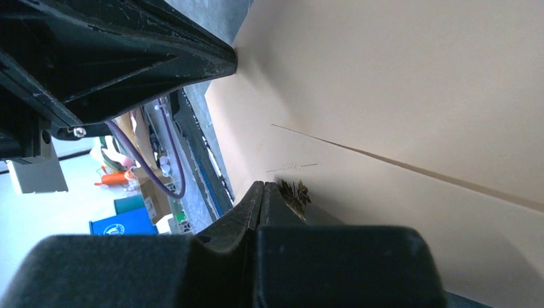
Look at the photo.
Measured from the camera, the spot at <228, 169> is 23 centimeters away.
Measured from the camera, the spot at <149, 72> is 13 centimeters away.
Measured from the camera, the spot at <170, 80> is 14 centimeters away.
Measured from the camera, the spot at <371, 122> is 8 centimeters away.
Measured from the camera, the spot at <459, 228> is 6 centimeters away.
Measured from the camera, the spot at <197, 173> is 34 centimeters away.
